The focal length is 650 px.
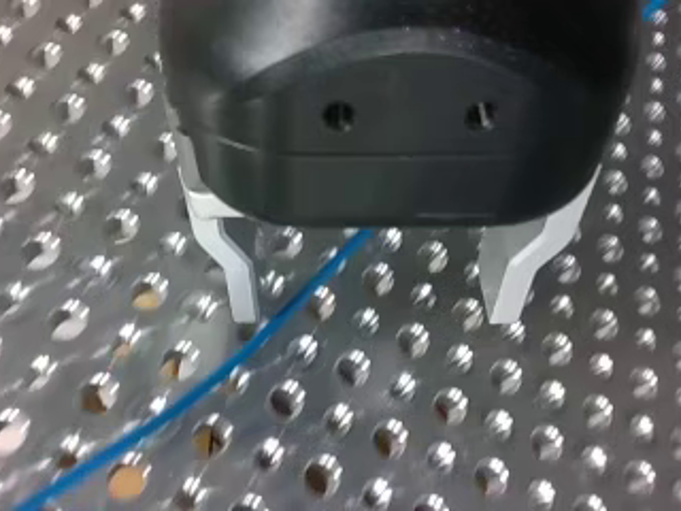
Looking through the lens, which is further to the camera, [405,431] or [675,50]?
[675,50]

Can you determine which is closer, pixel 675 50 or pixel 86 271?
pixel 86 271

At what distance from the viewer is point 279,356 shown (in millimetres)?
166

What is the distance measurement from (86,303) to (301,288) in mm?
55

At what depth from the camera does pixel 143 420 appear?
15.0 centimetres

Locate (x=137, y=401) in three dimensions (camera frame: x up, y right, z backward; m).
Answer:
(-0.035, -0.048, -0.152)

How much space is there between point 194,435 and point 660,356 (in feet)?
0.463

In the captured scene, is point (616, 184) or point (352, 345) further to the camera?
point (616, 184)

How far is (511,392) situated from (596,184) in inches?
3.47

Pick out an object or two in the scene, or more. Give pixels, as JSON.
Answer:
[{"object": "cable", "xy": [220, 377]}]

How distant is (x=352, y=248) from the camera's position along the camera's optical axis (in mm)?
187

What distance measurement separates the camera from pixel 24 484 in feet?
0.450

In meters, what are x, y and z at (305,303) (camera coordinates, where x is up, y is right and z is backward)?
(-0.013, -0.010, -0.175)

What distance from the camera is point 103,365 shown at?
6.03 inches

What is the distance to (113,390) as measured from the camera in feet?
0.496

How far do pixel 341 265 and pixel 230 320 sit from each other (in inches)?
1.43

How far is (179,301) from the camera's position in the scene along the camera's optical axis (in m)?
0.166

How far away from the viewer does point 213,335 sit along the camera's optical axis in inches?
6.46
